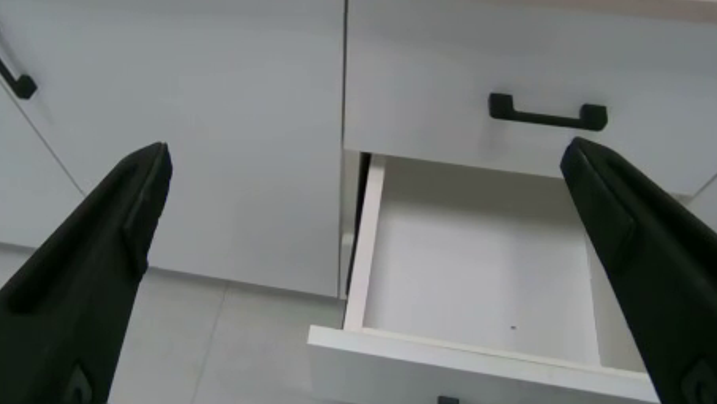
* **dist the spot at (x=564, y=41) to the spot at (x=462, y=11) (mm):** 82
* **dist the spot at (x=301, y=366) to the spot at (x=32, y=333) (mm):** 863
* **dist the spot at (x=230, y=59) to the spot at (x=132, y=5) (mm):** 91
